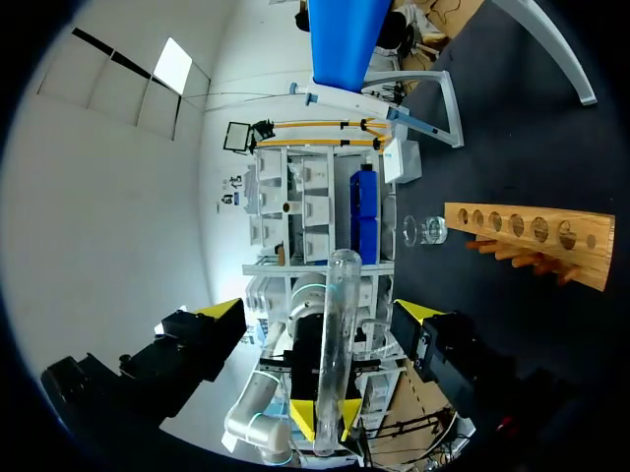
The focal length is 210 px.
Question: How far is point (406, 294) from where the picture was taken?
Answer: 0.601 m

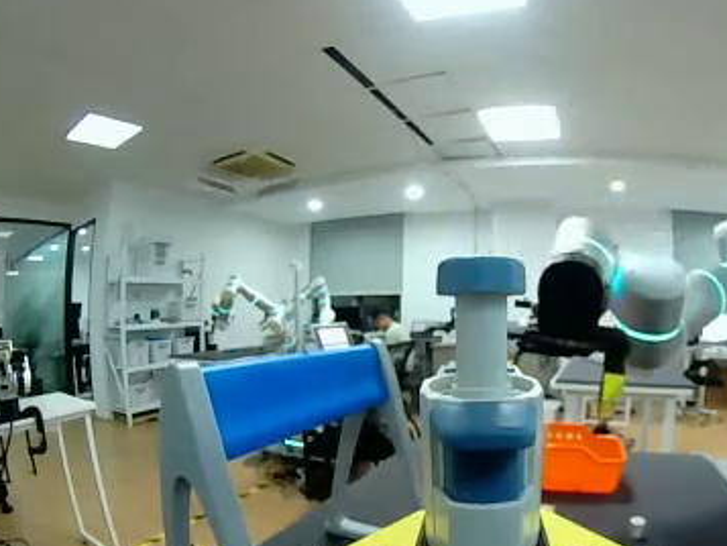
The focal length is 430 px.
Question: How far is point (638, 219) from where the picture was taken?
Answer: 4.736 m

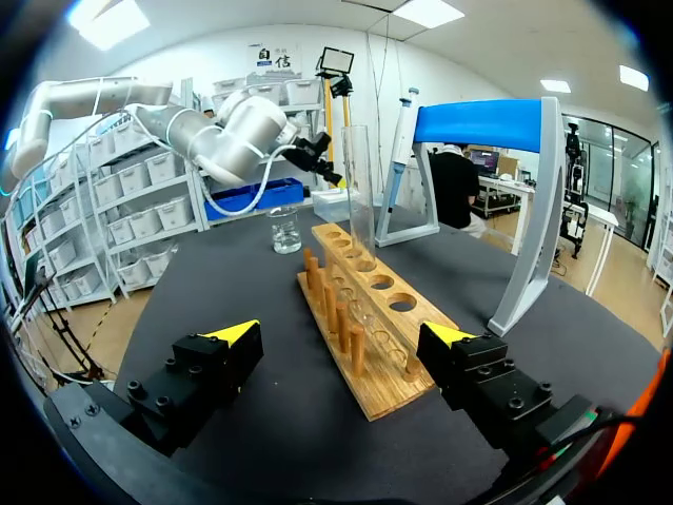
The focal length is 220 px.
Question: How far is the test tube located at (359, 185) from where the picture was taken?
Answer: 0.166 m

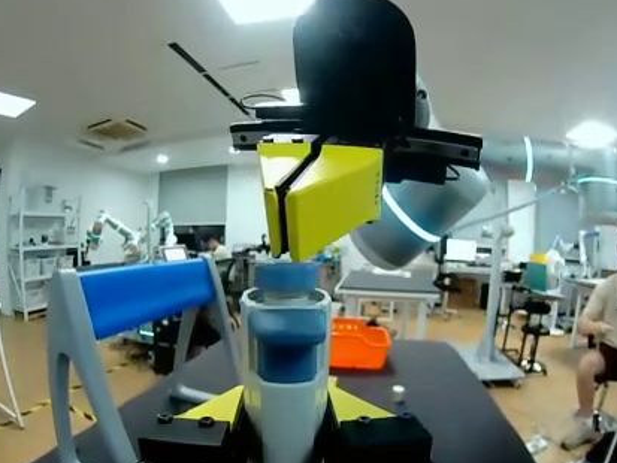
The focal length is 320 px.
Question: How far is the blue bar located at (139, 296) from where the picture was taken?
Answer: 0.315 m

